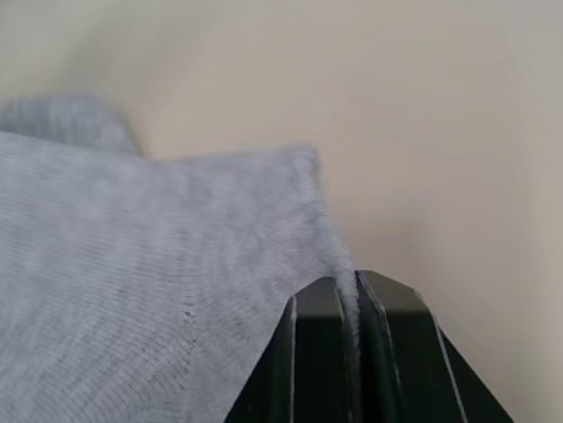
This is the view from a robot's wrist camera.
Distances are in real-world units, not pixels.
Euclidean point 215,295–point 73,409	0.034 m
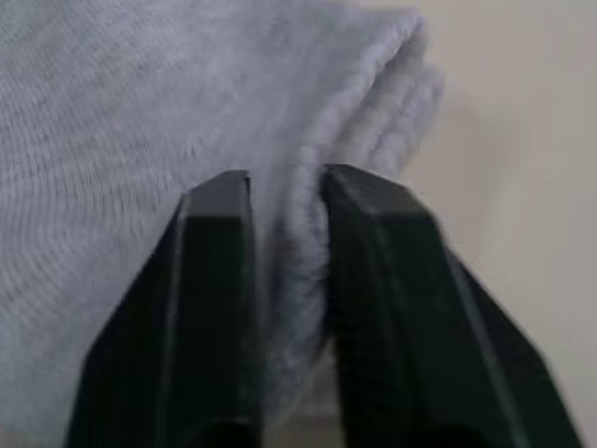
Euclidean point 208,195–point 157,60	0.055 m
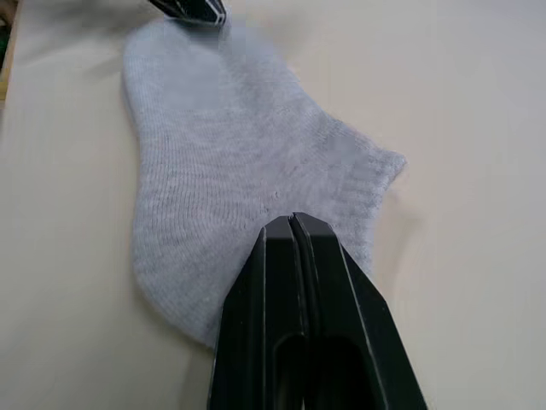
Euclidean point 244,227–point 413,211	0.056 m
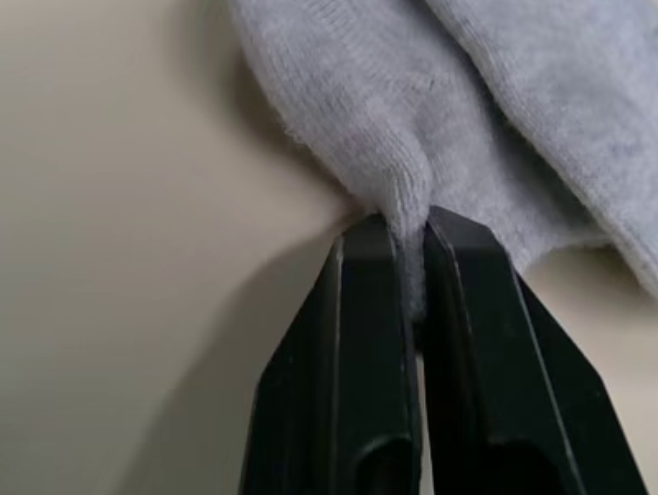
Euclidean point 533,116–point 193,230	0.060 m
